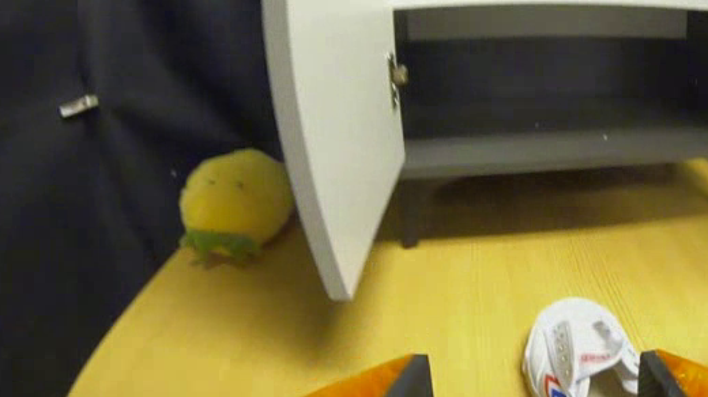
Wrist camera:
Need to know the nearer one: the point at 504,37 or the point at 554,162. The point at 554,162.
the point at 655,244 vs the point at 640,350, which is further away The point at 655,244.
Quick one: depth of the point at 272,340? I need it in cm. 45.6cm.
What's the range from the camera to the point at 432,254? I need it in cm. 53.9cm.
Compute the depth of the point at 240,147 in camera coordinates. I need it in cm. 92.7cm.
